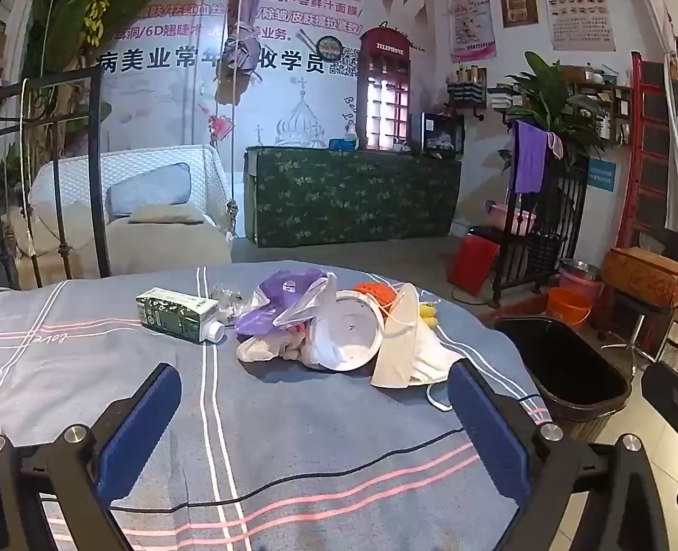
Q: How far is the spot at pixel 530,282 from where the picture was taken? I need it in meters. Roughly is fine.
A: 1.9
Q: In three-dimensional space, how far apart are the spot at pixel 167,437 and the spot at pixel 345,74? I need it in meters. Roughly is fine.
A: 3.0
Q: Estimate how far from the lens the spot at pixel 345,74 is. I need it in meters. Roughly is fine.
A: 2.6
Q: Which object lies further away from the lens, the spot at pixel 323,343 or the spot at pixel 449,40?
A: spot at pixel 449,40
